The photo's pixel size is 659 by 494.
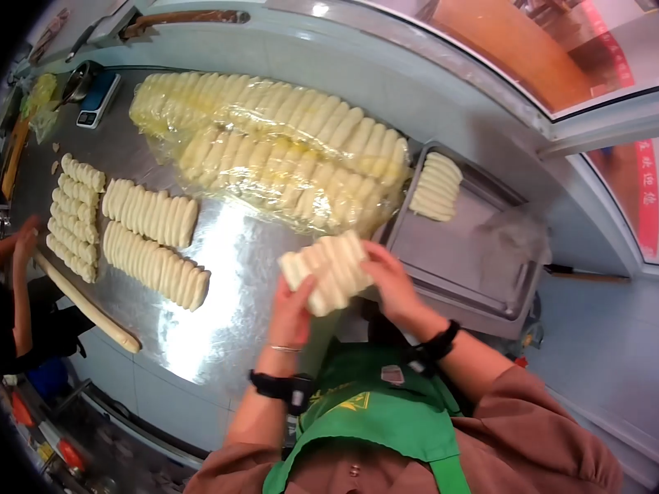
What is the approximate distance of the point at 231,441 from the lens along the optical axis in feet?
0.93

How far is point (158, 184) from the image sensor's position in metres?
0.51

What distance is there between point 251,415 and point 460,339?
0.35 m

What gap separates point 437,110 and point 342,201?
0.26 meters

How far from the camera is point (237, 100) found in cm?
44.4

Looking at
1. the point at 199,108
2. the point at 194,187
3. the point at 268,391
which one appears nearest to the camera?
the point at 268,391

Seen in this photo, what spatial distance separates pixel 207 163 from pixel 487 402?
637 millimetres

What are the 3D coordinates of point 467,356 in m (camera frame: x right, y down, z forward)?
(0.206, 0.167, 0.316)

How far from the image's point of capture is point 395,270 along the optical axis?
1.288 feet

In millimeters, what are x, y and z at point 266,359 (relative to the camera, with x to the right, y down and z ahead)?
(-100, 172, 356)

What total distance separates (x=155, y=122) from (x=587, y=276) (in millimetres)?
1948

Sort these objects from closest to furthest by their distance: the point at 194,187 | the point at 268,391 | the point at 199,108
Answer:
1. the point at 268,391
2. the point at 199,108
3. the point at 194,187

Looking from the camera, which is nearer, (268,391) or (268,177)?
(268,391)

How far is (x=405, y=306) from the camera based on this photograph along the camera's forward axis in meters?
0.37

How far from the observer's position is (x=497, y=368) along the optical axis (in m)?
0.29

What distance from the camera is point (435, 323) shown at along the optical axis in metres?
0.35

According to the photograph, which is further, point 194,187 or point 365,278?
point 194,187

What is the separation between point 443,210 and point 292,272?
371mm

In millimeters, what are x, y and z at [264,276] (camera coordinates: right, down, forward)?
(-146, 65, 553)

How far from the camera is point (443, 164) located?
0.53 metres

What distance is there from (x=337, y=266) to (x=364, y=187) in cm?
17.5

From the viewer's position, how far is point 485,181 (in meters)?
0.56
